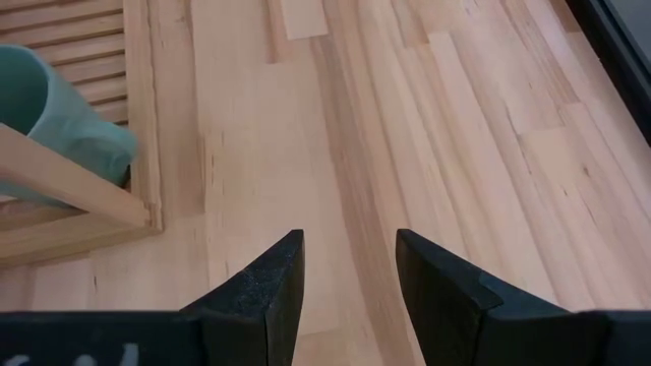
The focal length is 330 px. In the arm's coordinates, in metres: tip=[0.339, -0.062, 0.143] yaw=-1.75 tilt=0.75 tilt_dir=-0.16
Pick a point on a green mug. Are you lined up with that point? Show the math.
Green mug: at (46, 111)
Going straight down, the gripper lands at: (340, 286)
Gap right in the picture ≈ -0.168 m
Gap up in the picture ≈ 0.083 m
Picture right, in the arm's axes = (cos(yaw), sin(yaw)) = (cos(-1.75), sin(-1.75)) = (-0.178, -0.984)
Picture up, in the arm's axes = (-sin(yaw), cos(yaw)) = (0.984, -0.178)
Move = gap right · picture right + gap up · picture up = -0.168 · (-0.178, -0.984) + 0.083 · (0.984, -0.178) = (0.112, 0.151) m
Target = tip + move = (0.339, -0.062) + (0.112, 0.151) = (0.451, 0.089) m
Distance to move = √(0.112² + 0.151²) = 0.188 m
Lined up (within 0.02 m)? 0.188 ≥ 0.02, so no
